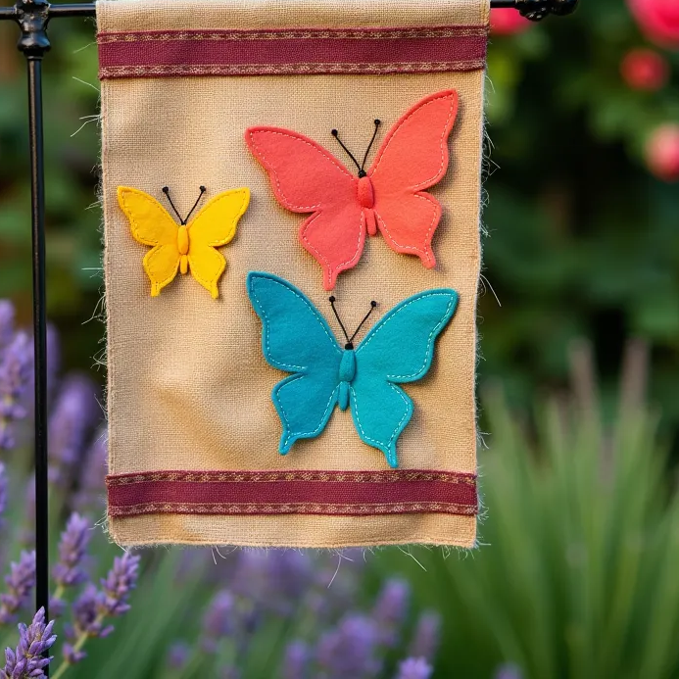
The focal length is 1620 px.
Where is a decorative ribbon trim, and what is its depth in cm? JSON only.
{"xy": [292, 53], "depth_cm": 106.9}
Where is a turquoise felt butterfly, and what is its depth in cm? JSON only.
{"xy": [346, 362], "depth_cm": 107.8}
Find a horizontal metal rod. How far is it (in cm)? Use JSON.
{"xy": [520, 3], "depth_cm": 105.9}
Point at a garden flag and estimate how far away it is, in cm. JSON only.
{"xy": [293, 266], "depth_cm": 108.6}
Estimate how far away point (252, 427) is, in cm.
108.5
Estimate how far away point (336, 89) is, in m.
1.076
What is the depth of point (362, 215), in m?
1.085
